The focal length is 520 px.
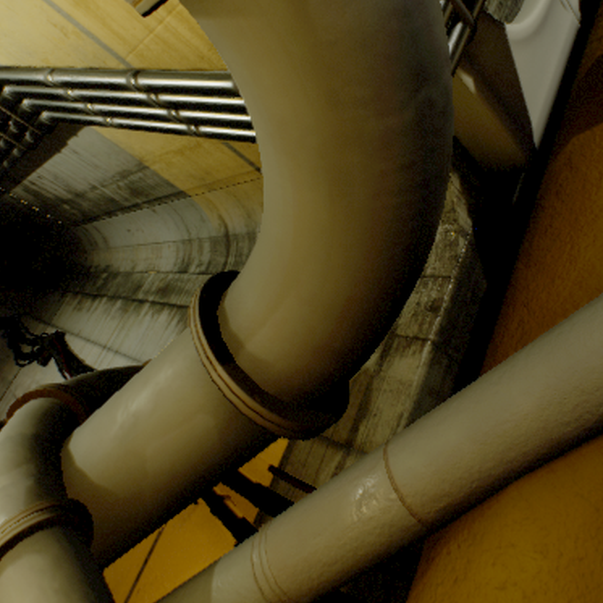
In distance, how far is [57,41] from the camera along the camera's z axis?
8.30ft

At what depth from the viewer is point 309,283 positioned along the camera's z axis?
137cm

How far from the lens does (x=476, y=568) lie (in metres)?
1.19

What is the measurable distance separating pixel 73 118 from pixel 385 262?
251 centimetres

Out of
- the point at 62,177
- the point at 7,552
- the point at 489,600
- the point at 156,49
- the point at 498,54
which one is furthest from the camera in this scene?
the point at 62,177

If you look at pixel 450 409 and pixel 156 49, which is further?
pixel 156 49

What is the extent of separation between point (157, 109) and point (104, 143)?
1.19m

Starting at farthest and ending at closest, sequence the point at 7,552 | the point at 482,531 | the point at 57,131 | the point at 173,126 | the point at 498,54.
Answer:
the point at 57,131, the point at 173,126, the point at 498,54, the point at 7,552, the point at 482,531

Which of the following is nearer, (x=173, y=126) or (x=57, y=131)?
(x=173, y=126)

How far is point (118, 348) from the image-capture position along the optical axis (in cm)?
450

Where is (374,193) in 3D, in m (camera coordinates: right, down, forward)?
(0.17, -0.25, 1.16)

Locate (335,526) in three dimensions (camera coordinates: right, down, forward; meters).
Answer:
(0.10, 0.57, 1.38)

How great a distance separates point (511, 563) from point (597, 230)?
34.0 inches

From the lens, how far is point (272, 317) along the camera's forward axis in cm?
148

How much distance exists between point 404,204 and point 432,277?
37.9 inches

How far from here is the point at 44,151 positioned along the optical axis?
428 centimetres

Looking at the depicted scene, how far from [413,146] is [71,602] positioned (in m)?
1.49

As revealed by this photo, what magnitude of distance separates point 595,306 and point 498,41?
123 centimetres

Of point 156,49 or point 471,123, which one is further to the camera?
point 156,49

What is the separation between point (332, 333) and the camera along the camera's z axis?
4.75 ft

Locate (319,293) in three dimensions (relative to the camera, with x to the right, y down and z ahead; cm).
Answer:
(5, -3, 137)

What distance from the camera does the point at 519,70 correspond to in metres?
1.91

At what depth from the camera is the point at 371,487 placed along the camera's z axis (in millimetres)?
1335
